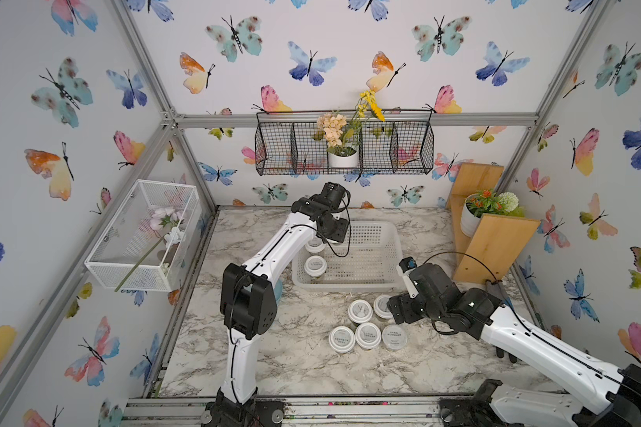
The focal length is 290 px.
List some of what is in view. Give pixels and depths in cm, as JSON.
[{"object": "yogurt cup", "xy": [359, 311], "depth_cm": 87.1}, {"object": "pink artificial flower stem", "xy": [166, 223], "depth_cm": 76.6}, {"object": "yogurt cup without cap", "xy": [394, 337], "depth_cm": 83.8}, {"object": "white wire mesh box", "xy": [152, 235], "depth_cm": 75.0}, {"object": "white pot beige flowers", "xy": [341, 133], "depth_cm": 83.8}, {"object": "white pot green plant", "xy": [475, 204], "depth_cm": 94.3}]
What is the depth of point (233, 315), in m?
0.555
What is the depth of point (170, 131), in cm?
94.4
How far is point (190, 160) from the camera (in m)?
1.056
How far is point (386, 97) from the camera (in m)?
0.923
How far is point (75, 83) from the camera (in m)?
0.649
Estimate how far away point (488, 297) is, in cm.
54.7
